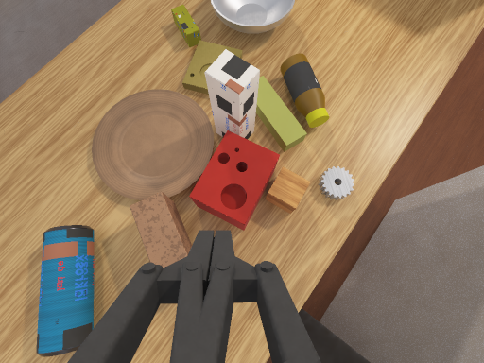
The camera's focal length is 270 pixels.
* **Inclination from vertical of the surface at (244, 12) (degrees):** 90
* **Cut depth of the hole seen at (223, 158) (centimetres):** 1.5
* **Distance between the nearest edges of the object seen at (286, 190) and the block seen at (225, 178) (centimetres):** 0.6
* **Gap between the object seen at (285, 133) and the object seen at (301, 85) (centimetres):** 1.2
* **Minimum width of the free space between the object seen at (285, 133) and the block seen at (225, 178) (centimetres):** 3.3
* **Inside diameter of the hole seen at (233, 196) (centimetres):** 3.0
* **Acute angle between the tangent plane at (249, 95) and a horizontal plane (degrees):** 90
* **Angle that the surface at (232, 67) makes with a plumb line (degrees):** 90
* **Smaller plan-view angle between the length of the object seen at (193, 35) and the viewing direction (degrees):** 29
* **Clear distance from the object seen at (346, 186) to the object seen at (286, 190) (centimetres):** 2.2
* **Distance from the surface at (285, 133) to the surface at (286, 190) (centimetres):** 8.8
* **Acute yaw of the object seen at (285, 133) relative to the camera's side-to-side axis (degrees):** 58
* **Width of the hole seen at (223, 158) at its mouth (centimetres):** 1.4
